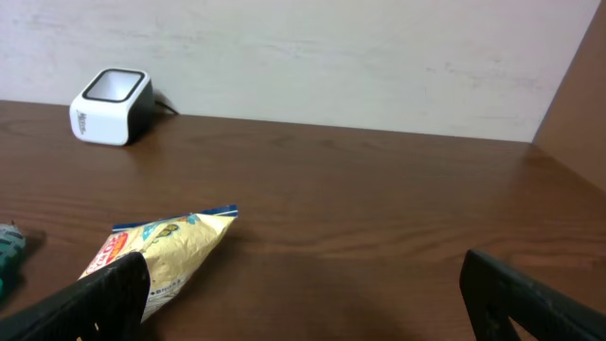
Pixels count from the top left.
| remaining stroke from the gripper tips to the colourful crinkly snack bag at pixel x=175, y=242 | 0.107 m |
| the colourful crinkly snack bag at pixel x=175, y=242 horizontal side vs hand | Left |
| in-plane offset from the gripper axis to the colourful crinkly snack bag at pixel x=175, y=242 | Left 0.091 m, down 0.069 m |
